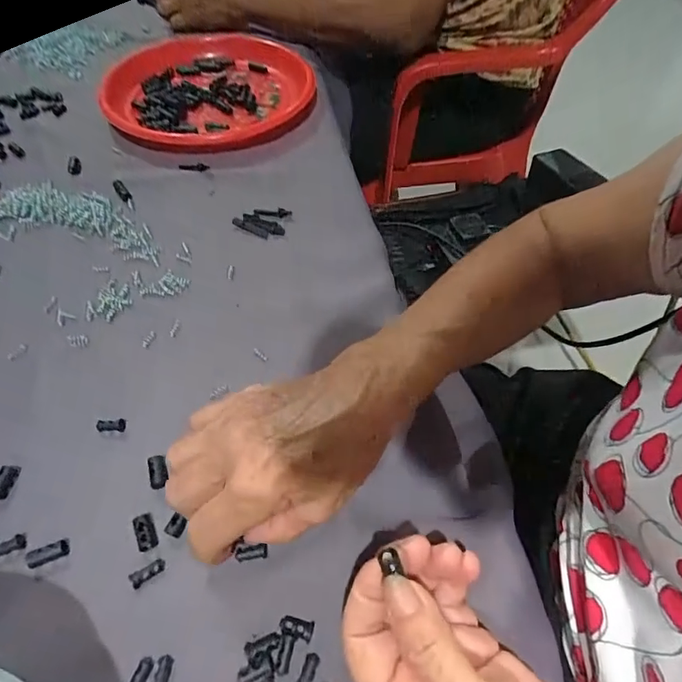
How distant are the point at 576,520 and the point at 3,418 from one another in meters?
0.369

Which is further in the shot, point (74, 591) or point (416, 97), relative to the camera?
point (416, 97)

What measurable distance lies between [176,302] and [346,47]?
1.373 ft

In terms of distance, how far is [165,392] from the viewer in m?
0.329

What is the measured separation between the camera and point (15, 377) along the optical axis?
1.090 feet

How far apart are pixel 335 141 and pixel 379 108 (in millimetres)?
284

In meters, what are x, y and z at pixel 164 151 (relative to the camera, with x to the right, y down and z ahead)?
(-0.171, -0.184, 0.477)

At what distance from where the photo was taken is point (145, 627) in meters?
0.246

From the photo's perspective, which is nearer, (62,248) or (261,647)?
(261,647)

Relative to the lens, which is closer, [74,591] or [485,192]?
[74,591]

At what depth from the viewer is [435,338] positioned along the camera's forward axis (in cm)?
26.0

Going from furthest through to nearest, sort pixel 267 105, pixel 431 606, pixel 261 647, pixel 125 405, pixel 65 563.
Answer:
pixel 267 105 → pixel 125 405 → pixel 65 563 → pixel 261 647 → pixel 431 606

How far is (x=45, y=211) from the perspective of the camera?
0.429m

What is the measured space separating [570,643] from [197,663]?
21.4 cm

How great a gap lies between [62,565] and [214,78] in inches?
20.44

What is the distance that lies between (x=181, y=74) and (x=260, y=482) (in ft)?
1.758

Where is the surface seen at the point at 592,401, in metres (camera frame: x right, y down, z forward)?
(0.229, 0.055, 0.449)

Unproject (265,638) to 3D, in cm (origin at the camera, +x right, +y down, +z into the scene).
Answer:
(-3.7, 14.7, 24.3)

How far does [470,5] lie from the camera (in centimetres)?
61.9

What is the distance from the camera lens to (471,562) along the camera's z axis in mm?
230

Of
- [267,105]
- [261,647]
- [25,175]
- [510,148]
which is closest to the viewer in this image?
[261,647]

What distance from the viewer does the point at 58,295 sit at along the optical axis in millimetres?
374

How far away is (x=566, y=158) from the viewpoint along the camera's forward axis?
0.684 m
